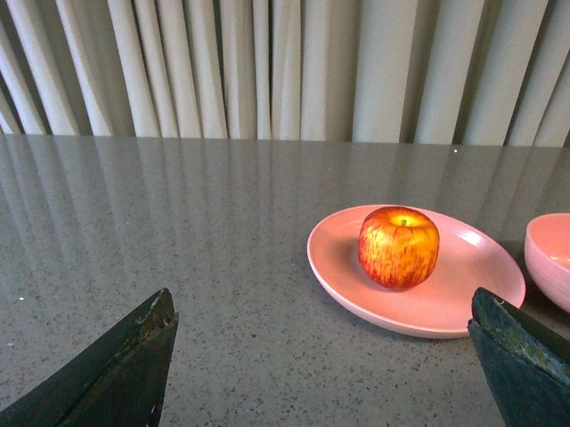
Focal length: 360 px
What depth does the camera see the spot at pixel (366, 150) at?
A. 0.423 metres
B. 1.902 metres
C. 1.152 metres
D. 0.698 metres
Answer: D. 0.698 metres
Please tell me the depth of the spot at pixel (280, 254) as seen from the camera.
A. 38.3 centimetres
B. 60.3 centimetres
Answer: A. 38.3 centimetres
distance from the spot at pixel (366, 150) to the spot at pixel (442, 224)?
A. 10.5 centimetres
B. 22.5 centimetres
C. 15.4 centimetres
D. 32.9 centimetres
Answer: D. 32.9 centimetres
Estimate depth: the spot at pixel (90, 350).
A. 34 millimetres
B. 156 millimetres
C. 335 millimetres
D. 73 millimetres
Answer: D. 73 millimetres
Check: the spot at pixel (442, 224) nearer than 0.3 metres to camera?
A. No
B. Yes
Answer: A. No
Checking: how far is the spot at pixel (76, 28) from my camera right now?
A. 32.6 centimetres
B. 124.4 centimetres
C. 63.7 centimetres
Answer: C. 63.7 centimetres
